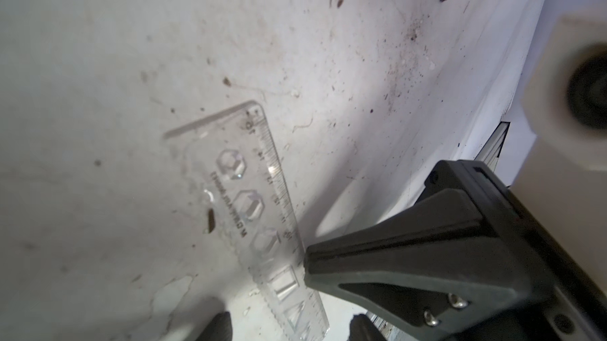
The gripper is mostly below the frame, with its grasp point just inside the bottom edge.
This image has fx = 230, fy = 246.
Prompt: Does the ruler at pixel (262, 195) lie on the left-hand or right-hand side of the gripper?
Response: left

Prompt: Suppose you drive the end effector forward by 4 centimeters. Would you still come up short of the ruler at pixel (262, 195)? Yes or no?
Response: no

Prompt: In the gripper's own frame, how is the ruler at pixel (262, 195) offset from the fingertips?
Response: left 1.2 centimeters; up 4.9 centimeters; forward 1.8 centimeters

